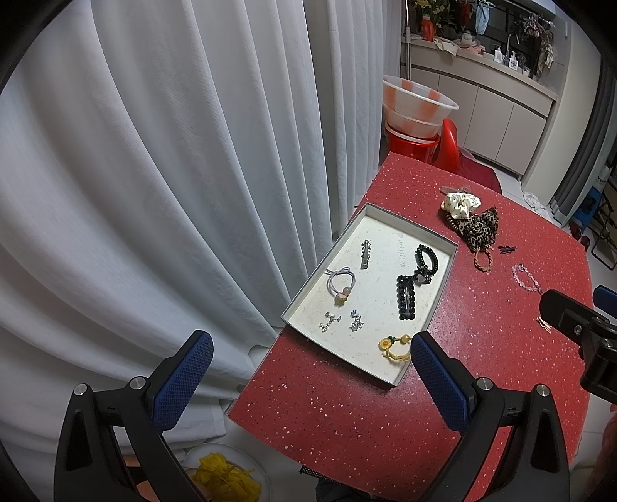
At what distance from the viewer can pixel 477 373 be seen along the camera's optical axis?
0.966ft

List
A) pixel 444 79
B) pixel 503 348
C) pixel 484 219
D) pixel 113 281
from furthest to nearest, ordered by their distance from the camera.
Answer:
pixel 444 79 → pixel 484 219 → pixel 503 348 → pixel 113 281

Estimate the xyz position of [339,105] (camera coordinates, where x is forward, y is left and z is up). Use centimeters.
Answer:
(57.4, -8.5, 45.8)

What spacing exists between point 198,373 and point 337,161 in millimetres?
780

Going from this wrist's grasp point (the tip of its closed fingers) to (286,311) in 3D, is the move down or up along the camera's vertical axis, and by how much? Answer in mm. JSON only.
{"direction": "down", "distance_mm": 39}

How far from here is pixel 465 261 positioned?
16.08 inches

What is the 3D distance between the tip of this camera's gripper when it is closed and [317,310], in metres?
0.266

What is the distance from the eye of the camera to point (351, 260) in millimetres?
436

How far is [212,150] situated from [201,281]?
0.847 feet

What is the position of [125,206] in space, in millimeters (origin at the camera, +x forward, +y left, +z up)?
(251, 256, 80)

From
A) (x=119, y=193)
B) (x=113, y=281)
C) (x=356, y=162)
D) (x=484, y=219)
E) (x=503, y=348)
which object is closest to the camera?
(x=119, y=193)

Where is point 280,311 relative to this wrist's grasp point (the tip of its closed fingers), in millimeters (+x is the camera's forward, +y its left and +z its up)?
(659, 99, -127)

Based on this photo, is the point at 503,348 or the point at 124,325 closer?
the point at 124,325

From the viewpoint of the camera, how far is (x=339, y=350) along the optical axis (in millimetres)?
352

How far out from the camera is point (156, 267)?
0.374m

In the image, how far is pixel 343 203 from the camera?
3.009 feet

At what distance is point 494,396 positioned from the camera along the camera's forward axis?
0.054 meters

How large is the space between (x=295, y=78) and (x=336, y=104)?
22.9 cm

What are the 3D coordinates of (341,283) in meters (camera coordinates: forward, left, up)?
(0.413, -0.054, -0.034)

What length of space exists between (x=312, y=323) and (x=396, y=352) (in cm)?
14.3

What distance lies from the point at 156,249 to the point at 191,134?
0.195 meters

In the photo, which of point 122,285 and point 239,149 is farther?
point 239,149

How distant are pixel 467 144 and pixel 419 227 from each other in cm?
159.9

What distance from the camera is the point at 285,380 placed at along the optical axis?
13.34 inches

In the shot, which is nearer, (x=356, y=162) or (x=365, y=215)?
(x=365, y=215)

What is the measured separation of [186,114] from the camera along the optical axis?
9.61 inches

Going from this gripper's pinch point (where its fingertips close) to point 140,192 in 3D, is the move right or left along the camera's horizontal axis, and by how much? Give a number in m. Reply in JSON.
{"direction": "left", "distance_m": 0.228}
